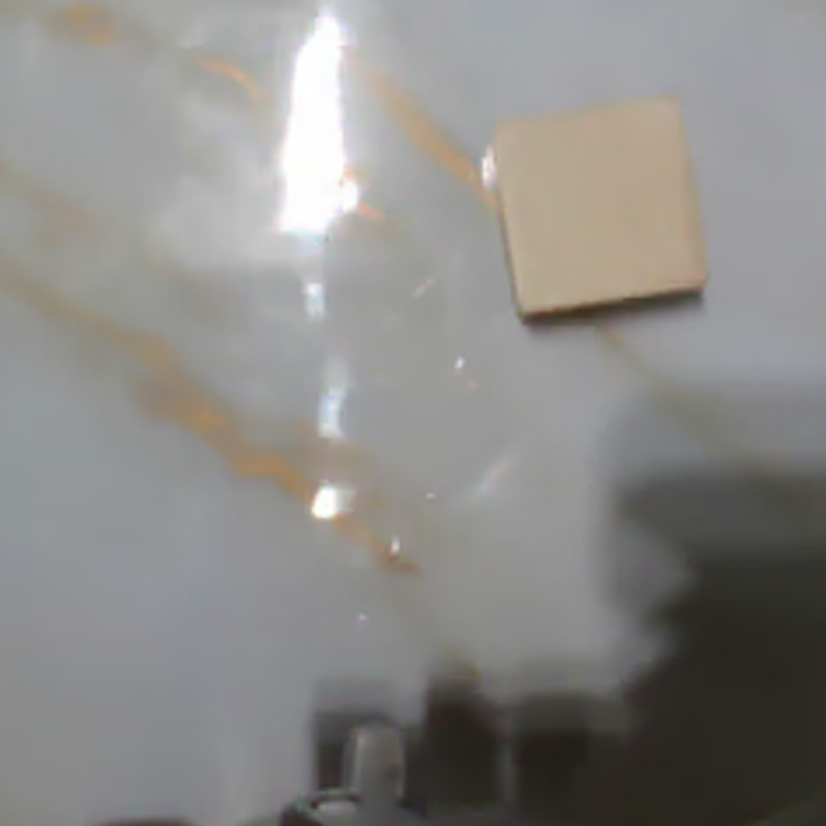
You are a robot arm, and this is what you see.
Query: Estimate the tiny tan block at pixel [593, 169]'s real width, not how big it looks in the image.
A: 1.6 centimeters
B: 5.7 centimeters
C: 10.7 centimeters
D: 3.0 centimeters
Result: D
